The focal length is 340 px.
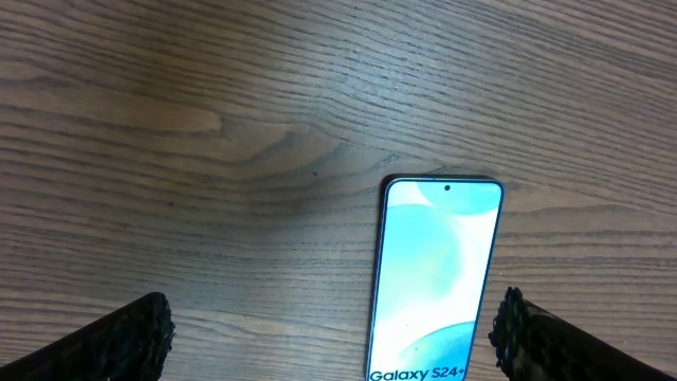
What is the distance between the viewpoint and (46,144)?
17.5cm

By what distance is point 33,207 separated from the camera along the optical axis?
18.3 cm

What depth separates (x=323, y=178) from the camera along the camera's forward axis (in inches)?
7.89

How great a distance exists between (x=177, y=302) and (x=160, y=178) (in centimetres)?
7.9

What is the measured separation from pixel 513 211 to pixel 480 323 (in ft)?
0.286

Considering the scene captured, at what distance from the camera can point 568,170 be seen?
0.727 feet

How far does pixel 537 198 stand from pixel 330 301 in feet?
0.498

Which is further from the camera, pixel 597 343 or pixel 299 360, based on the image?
pixel 299 360

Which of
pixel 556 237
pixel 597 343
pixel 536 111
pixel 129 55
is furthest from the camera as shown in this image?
pixel 556 237

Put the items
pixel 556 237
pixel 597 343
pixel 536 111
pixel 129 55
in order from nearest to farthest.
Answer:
pixel 597 343 < pixel 129 55 < pixel 536 111 < pixel 556 237

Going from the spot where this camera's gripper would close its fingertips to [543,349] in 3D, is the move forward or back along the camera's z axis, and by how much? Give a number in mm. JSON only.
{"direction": "back", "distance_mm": 17}

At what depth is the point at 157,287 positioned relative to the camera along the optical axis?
0.206m

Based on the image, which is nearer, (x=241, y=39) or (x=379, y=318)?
(x=241, y=39)

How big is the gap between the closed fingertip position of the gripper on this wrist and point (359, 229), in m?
0.119

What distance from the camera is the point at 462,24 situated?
7.33 inches

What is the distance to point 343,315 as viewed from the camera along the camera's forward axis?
230 mm

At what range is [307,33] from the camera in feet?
0.580

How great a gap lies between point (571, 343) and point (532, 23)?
0.608 feet

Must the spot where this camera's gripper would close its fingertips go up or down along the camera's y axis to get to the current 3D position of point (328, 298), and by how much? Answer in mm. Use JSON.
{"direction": "down", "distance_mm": 37}

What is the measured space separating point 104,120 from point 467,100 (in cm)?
19.7

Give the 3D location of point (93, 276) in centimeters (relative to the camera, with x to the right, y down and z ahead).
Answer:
(-14.4, 5.0, 19.9)

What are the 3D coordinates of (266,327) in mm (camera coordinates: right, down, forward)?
(-48, 89, 225)

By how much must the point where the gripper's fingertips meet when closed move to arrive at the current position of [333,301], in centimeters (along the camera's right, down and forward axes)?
(-0.3, 3.8, 13.0)

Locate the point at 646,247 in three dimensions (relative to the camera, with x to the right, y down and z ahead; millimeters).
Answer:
(225, 41, 249)

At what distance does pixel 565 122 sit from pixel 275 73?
6.99 inches

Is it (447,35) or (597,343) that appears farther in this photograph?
(447,35)

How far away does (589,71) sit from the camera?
204 mm
